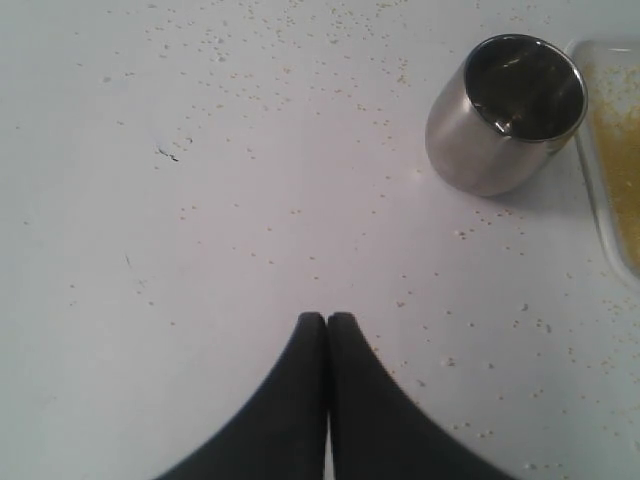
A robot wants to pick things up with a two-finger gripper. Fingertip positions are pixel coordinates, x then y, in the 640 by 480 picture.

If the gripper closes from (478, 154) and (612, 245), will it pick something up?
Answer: No

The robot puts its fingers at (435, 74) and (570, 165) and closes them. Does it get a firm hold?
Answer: Yes

